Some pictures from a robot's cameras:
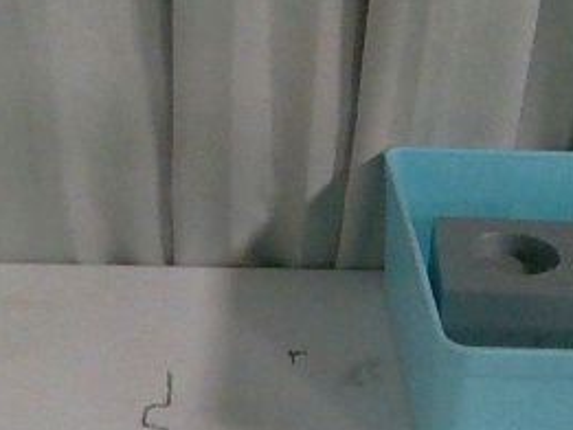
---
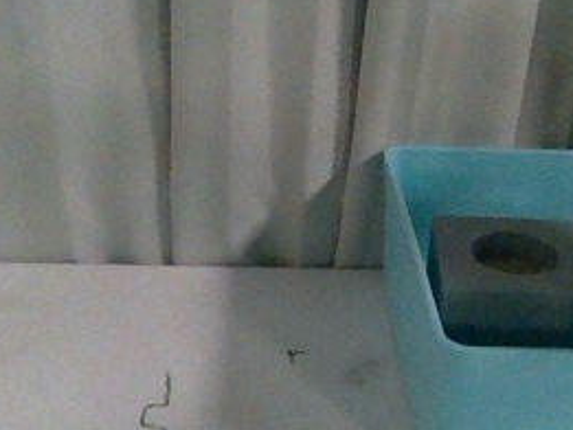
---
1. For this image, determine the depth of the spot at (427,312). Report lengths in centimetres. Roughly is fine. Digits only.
44
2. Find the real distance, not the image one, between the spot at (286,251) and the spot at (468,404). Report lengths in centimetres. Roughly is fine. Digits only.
26
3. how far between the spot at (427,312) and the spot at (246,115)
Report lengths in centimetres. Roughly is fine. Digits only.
21
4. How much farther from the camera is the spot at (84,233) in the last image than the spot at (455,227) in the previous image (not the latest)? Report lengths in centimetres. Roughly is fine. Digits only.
8
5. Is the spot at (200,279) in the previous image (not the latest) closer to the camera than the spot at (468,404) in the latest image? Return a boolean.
False
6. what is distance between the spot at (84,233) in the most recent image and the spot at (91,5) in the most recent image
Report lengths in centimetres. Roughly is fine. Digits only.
17
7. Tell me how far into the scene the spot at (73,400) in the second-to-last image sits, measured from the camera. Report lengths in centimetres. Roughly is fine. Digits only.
51
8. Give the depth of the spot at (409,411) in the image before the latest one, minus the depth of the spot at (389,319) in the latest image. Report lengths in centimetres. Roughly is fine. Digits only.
-8
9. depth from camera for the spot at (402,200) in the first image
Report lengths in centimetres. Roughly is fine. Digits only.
53
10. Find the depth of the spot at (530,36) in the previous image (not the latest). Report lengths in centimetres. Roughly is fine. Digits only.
57
